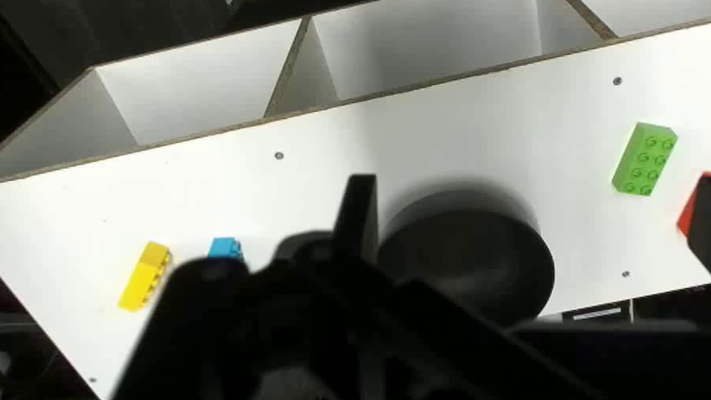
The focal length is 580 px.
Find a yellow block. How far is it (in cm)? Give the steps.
Pixel: (154, 261)
Opposite edges: (129, 310), (161, 245)
Size in the image = sqrt((161 - 129)^2 + (310 - 245)^2) = 72 px
Actual size: about 6.9 cm
Depth = focal length * actual size / size in the image = 580 * 6.9 / 72 = 55.6 cm
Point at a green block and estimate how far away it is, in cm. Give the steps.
Pixel: (651, 142)
Opposite edges: (629, 193), (659, 126)
Size in the image = sqrt((659 - 629)^2 + (193 - 126)^2) = 73 px
Actual size: about 6.8 cm
Depth = focal length * actual size / size in the image = 580 * 6.8 / 73 = 54.0 cm
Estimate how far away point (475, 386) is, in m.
0.074
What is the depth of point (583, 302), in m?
0.629
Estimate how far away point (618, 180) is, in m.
0.541
